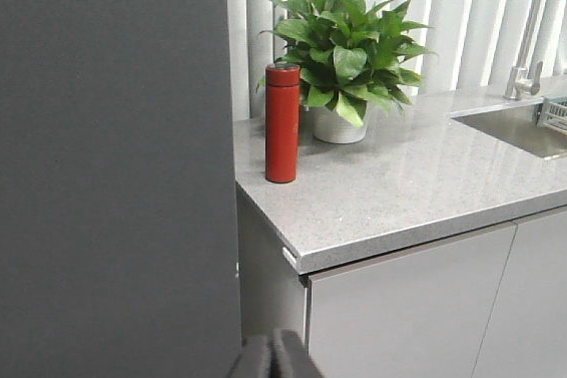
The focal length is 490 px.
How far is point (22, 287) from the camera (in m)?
0.555
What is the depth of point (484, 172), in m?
1.033
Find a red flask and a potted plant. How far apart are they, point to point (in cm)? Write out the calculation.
Red flask: at (284, 122), depth ≈ 92.1 cm
Potted plant: at (344, 65), depth ≈ 96.3 cm
Gap in the image plane ≈ 16.9 cm
Depth gap = 96.3 - 92.1 = 4.2 cm
Straight-line distance = sqrt(gap in the image plane^2 + depth gap^2) = sqrt(16.9^2 + 4.2^2) = 17.4 cm
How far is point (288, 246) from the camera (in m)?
0.817
